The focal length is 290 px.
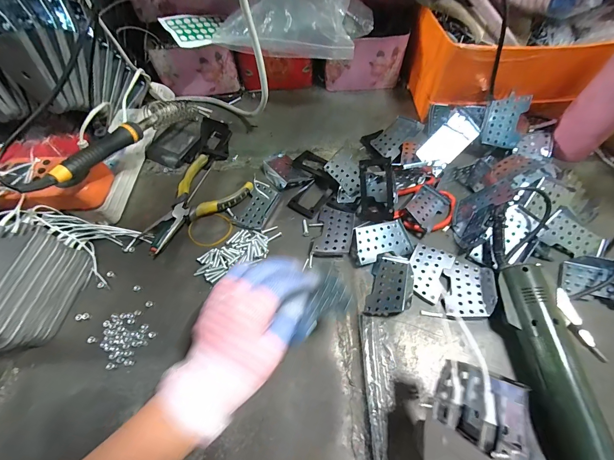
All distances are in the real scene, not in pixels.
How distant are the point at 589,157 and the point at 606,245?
164mm

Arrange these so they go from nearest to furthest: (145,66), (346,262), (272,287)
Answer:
(272,287), (346,262), (145,66)

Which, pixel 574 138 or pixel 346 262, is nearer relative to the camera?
pixel 346 262

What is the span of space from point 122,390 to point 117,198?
23.8 centimetres

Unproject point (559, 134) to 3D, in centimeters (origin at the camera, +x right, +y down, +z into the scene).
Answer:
(37.2, -14.0, 42.6)

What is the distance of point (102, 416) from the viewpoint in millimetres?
283

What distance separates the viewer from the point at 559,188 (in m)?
0.367

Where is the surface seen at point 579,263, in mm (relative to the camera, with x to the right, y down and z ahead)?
(324, 40, 344)

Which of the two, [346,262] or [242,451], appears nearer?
[242,451]

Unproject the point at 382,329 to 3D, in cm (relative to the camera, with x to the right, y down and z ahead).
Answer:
(8.3, 10.9, 31.6)

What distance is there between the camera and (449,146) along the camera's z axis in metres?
0.428

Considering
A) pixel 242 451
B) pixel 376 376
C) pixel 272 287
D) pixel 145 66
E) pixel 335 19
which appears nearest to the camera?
pixel 272 287

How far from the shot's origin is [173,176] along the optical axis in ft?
1.450

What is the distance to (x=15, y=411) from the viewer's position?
0.285 m

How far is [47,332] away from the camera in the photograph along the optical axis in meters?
0.312

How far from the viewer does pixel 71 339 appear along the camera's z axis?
320 millimetres

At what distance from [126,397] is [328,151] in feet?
1.308

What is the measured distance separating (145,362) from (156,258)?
123 millimetres

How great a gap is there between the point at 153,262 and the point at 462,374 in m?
0.351

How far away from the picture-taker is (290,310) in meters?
0.245

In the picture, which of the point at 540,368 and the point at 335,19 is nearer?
the point at 540,368

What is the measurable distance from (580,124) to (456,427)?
1.442 feet

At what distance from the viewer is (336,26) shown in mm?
404
